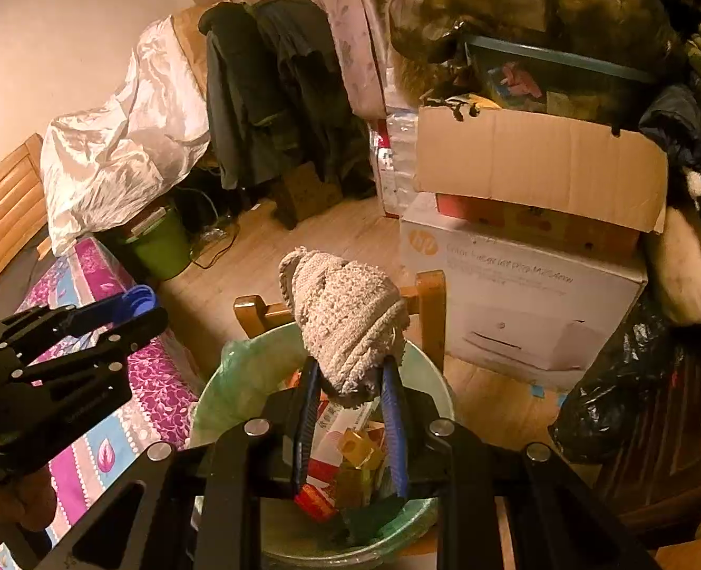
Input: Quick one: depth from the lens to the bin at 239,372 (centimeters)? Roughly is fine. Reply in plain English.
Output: In camera coordinates, the bin at 239,372 has a depth of 33 cm.
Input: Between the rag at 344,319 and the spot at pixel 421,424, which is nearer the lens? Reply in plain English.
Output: Comparing the spot at pixel 421,424 with the rag at 344,319, the nearer to the camera is the spot at pixel 421,424.
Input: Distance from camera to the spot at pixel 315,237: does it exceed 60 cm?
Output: yes
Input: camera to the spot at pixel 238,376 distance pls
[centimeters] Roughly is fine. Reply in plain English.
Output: The camera sees the spot at pixel 238,376 at a depth of 33 cm.
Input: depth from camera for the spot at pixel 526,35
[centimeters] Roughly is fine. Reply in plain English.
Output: The distance between the lens and the spot at pixel 526,35 is 25 cm.
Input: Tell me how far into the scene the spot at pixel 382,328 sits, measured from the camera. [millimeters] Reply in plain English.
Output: Along the camera's viewing axis, the spot at pixel 382,328 is 115 mm out.
